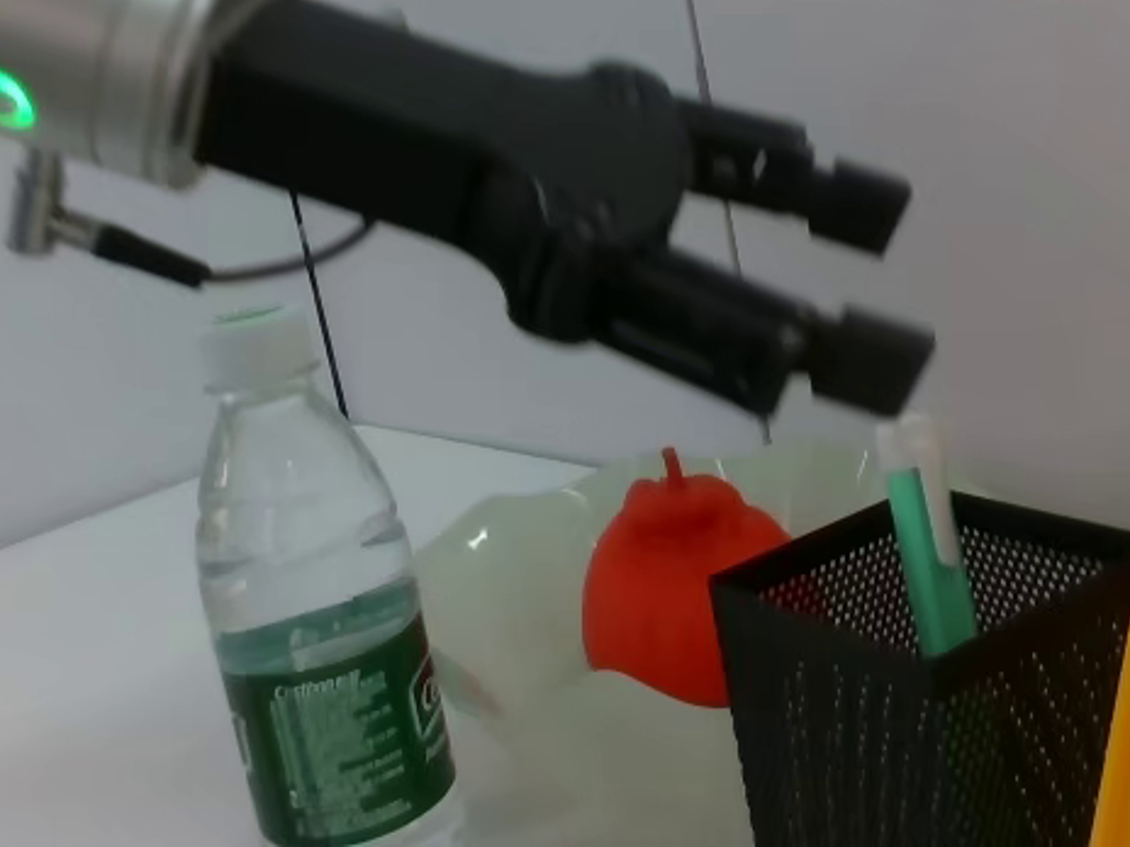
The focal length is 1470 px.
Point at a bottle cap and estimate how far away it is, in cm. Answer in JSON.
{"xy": [256, 349], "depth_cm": 40.3}
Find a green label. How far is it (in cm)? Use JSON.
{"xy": [344, 743], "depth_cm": 40.6}
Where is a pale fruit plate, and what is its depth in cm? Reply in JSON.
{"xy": [641, 760], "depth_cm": 44.4}
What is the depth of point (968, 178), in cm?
56.0
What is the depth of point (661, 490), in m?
0.525
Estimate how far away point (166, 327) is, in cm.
93.9
